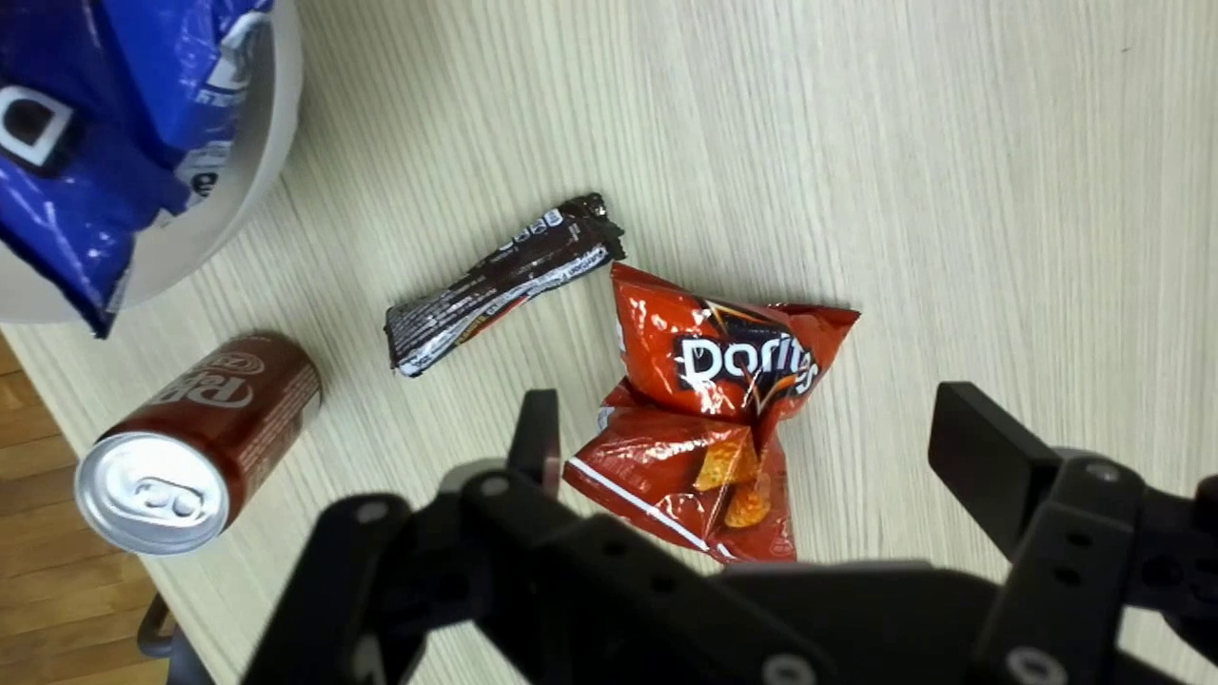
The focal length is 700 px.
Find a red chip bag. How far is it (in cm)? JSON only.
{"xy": [699, 404], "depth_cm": 31.0}
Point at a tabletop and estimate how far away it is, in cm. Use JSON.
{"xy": [961, 190], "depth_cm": 34.4}
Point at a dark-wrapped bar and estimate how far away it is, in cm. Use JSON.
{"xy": [503, 286], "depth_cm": 32.8}
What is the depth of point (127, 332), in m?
0.34
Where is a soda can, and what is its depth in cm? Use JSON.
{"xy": [205, 441], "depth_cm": 26.4}
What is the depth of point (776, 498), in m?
0.32
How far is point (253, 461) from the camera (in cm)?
28.3
